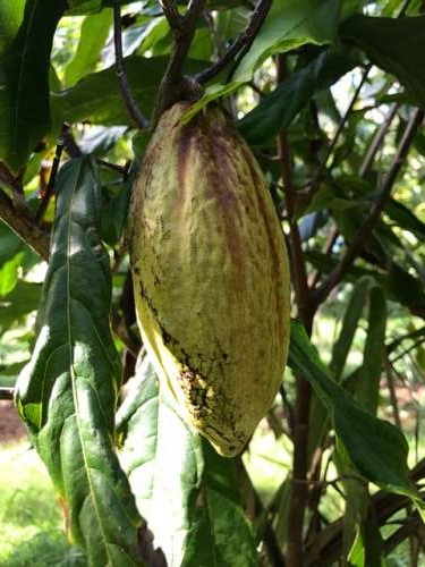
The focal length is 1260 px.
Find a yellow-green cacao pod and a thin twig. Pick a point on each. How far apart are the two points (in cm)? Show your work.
Yellow-green cacao pod: pixel (209, 276), depth ≈ 62.3 cm
Thin twig: pixel (342, 123), depth ≈ 94.1 cm
Gap across the image ≈ 15.3 cm
Depth gap = 94.1 - 62.3 = 31.8 cm
Total distance = sqrt(gap across the image^2 + depth gap^2) = sqrt(15.3^2 + 31.8^2) = 35.3 cm
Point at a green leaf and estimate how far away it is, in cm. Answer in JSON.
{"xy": [373, 352], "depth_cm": 101.6}
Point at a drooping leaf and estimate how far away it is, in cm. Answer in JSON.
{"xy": [78, 378], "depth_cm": 66.7}
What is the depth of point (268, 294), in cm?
63.6
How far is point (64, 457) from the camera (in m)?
0.658
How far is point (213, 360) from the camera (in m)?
0.628
